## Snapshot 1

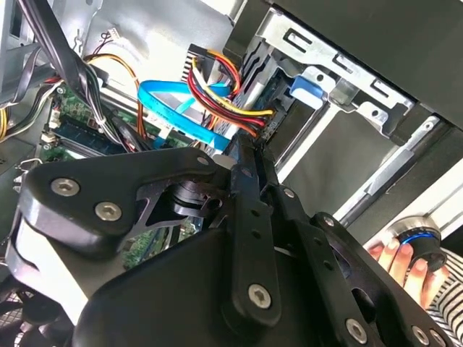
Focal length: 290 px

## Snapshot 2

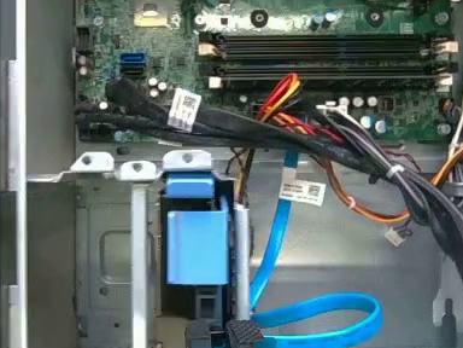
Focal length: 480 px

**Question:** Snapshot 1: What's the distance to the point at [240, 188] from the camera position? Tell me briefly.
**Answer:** It's roughly 10.6 cm from the lens.

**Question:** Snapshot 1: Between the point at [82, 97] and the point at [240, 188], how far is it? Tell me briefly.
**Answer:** Roughly 17.4 cm.

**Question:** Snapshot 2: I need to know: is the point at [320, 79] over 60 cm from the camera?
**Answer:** no

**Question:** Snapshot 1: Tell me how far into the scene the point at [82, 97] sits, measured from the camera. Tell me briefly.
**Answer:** It's about 21.8 cm away.

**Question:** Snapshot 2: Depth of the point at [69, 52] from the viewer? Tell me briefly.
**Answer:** Approximately 28.8 cm.

